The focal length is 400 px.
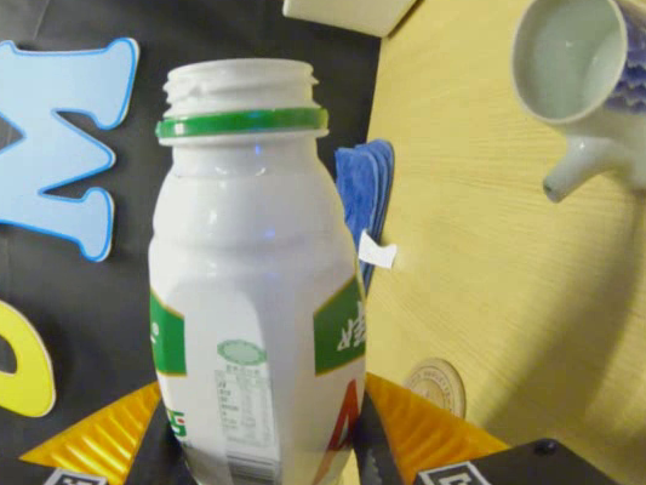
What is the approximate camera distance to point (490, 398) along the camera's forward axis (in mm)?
210

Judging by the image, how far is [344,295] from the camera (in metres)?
0.091

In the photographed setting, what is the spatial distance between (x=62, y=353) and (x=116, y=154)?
41.7cm

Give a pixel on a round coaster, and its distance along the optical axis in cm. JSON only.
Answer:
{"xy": [436, 384], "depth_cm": 26.9}

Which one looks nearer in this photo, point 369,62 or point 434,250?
point 434,250

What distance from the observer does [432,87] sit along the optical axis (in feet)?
1.214

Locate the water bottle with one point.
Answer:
(252, 302)

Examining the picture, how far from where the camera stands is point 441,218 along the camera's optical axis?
1.075 feet

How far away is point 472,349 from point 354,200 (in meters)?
0.286

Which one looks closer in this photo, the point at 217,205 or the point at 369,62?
the point at 217,205

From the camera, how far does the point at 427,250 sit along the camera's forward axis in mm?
342

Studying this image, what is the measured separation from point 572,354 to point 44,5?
846 millimetres

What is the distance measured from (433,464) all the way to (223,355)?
2.43 inches

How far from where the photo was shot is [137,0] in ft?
1.478

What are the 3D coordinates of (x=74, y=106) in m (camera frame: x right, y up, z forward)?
(-0.377, 0.236, 0.472)

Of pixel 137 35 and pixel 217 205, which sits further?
pixel 137 35

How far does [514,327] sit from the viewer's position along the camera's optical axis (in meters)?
0.213

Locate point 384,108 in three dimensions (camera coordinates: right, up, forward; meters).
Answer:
(0.092, 0.209, 0.509)

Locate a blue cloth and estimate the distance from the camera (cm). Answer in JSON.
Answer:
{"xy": [367, 187], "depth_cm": 45.8}

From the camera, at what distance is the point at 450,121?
0.331 m
